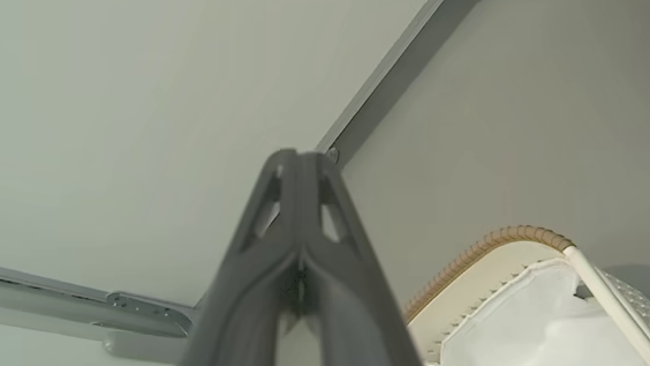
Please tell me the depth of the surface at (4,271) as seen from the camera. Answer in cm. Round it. That's 92 centimetres.
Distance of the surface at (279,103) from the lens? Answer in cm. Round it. Its depth is about 81 centimetres.
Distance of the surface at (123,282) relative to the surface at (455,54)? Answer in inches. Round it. The distance is about 27 inches.
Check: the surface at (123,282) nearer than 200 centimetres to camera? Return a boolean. true
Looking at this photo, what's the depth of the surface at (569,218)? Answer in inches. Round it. Estimated at 24 inches.
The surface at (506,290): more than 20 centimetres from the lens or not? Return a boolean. true
